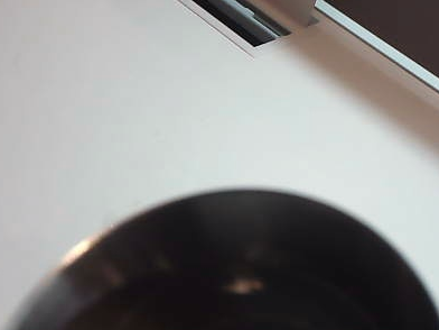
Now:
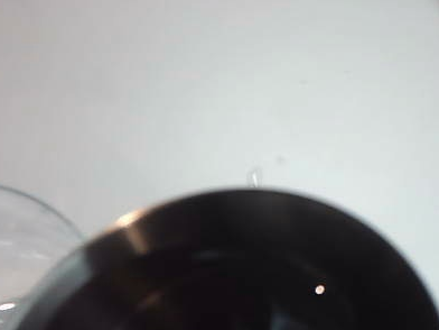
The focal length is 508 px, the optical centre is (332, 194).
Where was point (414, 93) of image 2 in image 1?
[271, 130]
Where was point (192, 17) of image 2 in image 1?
[38, 98]
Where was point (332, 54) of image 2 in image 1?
[184, 109]
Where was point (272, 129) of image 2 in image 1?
[127, 179]
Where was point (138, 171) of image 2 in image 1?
out of view
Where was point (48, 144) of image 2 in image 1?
out of view
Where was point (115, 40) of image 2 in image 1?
out of view
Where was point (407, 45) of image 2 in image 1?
[259, 93]
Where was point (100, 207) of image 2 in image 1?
out of view
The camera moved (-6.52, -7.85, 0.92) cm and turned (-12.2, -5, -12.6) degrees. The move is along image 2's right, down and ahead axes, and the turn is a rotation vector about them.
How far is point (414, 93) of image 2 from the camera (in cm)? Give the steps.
Match in image 1: (271, 130)
Lens distortion: small
Without the rotation = (271, 130) rotated by (12.2, 5, 12.6) degrees = (342, 9)
Shift in y = 9 - 93 = -84 px
Pixels from centre = 9 - 194 = -185 px
Depth = (focal length * move down - pixels from centre * move ahead) / shift = (508 * (-7.85) - (-185) * 0.92) / (-84) = (-3987.8 - (-170.2)) / (-84) = -3817.6 / (-84) = 45.4 cm
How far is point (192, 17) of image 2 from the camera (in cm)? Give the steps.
Match in image 1: (38, 98)
Lens distortion: small
Without the rotation = (38, 98) rotated by (12.2, 5, 12.6) degrees = (115, -74)
Shift in y = -74 - 17 = -91 px
Pixels from centre = -74 - 194 = -268 px
Depth = (focal length * move down - pixels from centre * move ahead) / shift = (508 * (-7.85) - (-268) * 0.92) / (-91) = (-3987.8 - (-246.56)) / (-91) = -3741.24 / (-91) = 41.1 cm
